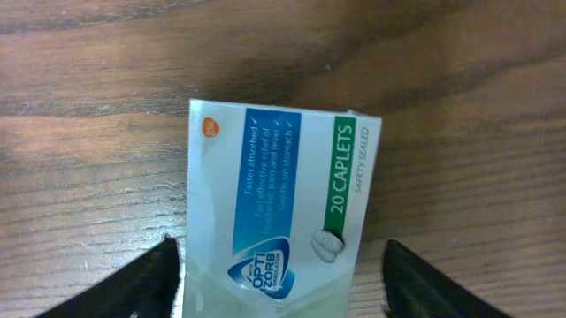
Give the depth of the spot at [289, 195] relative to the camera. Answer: 6.8 centimeters
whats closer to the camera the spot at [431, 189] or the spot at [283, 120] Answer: The spot at [283, 120]
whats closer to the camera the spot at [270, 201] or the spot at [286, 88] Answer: The spot at [270, 201]
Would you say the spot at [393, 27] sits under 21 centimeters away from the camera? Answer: Yes
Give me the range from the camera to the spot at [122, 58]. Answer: 9.9 centimeters
